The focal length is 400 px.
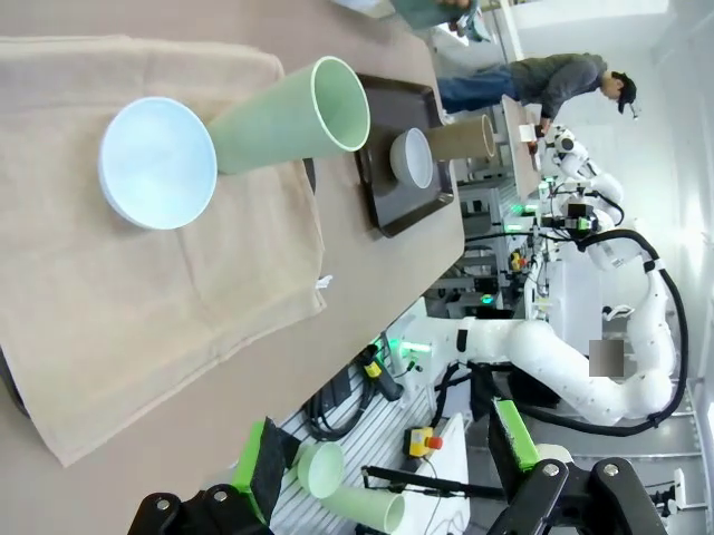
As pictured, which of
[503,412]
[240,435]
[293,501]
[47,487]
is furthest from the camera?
[293,501]

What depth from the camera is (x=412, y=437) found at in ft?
3.93

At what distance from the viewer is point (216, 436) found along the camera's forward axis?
1.427 ft

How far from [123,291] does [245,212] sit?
186 mm

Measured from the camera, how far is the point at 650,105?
124.39 inches

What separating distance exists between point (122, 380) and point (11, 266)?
0.15m

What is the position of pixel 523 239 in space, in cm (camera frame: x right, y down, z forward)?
(135.4, -28.7, 295.6)

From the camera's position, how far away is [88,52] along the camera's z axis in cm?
27.5

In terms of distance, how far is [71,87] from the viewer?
10.66 inches

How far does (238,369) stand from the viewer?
47.8cm

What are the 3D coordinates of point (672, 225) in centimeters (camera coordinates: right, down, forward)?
(343.8, -53.6, 333.2)

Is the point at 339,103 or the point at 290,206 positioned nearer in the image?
the point at 339,103

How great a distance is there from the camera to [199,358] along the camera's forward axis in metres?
0.41

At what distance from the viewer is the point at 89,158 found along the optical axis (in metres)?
0.30

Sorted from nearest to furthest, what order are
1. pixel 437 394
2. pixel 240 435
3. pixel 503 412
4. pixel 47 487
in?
pixel 503 412 < pixel 47 487 < pixel 240 435 < pixel 437 394

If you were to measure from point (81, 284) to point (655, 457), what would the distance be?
15.352ft

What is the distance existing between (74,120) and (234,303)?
266mm

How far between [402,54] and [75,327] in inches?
38.16

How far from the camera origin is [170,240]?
1.233 feet

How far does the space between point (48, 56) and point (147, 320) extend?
26.5cm

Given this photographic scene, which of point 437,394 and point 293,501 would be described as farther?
point 437,394

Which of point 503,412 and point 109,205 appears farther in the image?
point 109,205

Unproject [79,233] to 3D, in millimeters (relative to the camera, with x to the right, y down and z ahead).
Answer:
(-229, -36, 289)
